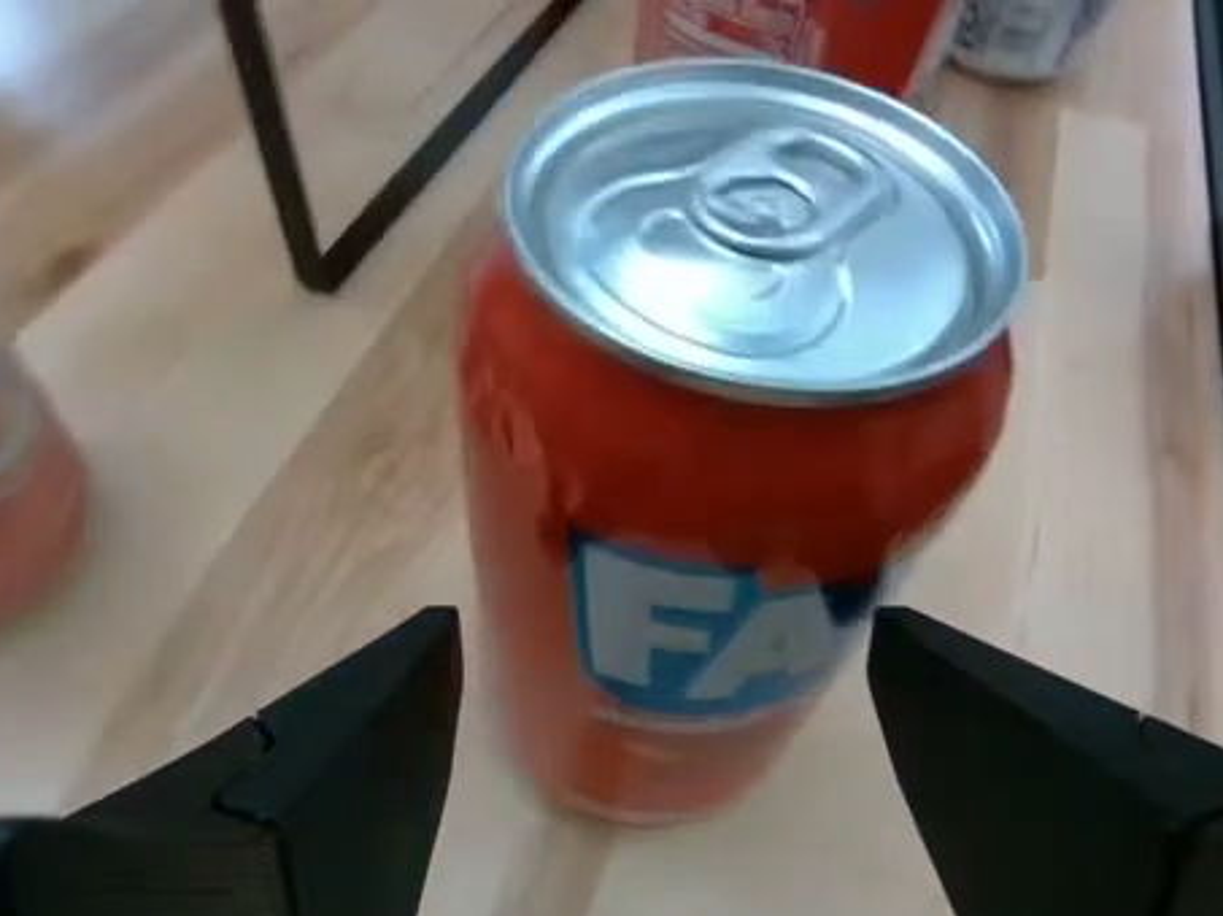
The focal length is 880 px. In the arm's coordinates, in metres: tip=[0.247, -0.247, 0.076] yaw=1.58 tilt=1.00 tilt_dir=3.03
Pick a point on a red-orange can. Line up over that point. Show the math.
Red-orange can: at (741, 406)
Spot straight below the gripper: (664, 644)
Offset right in the image ≈ -0.001 m
Offset up in the image ≈ 0.008 m
Image right, in the arm's axes = (cos(yaw), sin(yaw)) = (cos(1.58), sin(1.58)) = (-0.009, 1.000)
Image up, in the arm's axes = (-sin(yaw), cos(yaw)) = (-1.000, -0.009)
Move = offset right × image right + offset up × image up = -0.001 × (-0.009, 1.000) + 0.008 × (-1.000, -0.009) = (-0.008, -0.001) m
New position = tip + move = (0.247, -0.247) + (-0.008, -0.001) = (0.239, -0.248) m
Distance to move = √((-0.008)² + (-0.001)²) = 0.008 m
Lined up before moving (within 0.02 m)? 0.008 < 0.02, so yes
